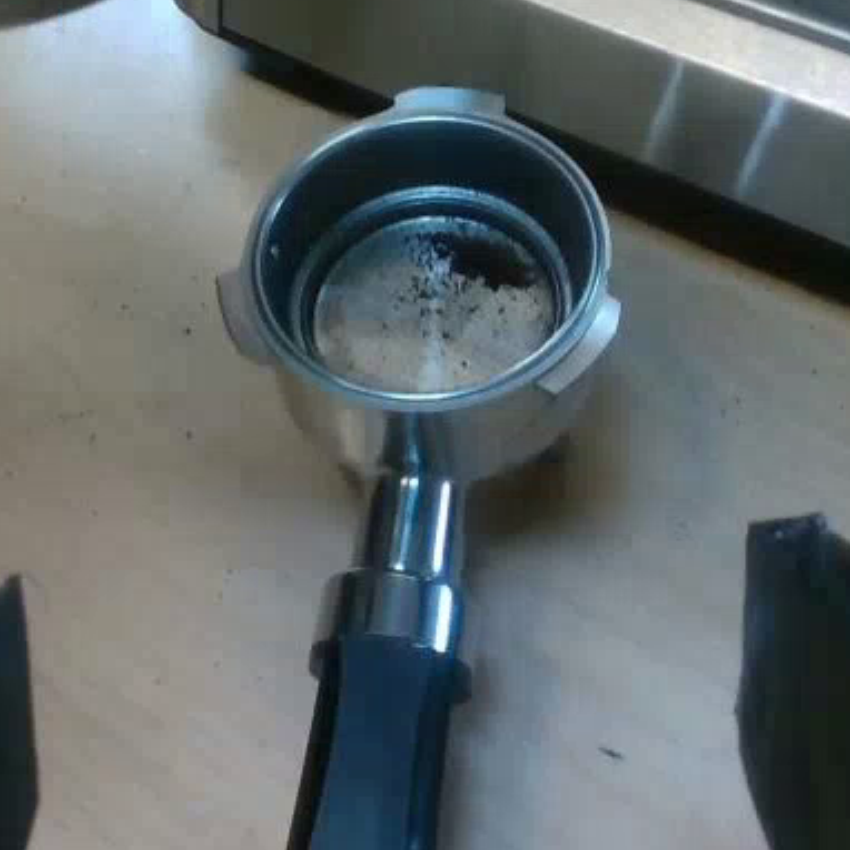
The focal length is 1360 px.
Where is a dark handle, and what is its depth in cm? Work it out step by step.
Location: (370, 793)
Edge pixels: (311, 740), (443, 761)
Size in pixels = √((443 − 311)² + (761 − 740)²) = 134 px
Actual size ≈ 2.0 cm
Distance from the camera = focal length × actual size / size in pixels = 1360 × 2.0 / 134 = 20.3 cm
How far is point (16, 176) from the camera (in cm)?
33.5
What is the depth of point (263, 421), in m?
0.283
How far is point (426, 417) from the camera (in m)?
0.210
